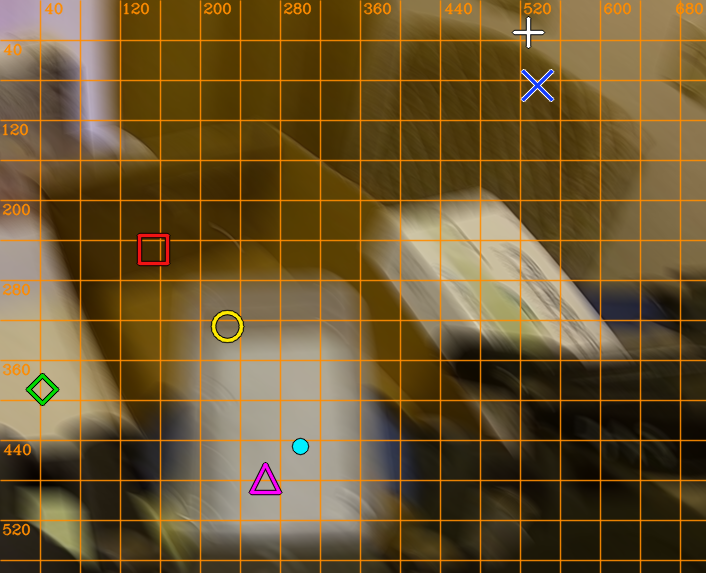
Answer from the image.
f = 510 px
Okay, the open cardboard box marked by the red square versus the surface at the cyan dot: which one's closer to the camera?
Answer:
the surface at the cyan dot
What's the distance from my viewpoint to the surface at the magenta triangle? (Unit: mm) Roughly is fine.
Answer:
125 mm
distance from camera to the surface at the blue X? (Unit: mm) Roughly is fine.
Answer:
630 mm
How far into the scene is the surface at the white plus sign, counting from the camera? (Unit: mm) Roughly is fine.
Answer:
656 mm
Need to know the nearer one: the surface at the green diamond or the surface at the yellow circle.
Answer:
the surface at the yellow circle
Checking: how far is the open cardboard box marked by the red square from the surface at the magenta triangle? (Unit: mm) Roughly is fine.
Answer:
333 mm
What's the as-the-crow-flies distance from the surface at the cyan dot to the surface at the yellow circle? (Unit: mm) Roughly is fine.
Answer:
44 mm
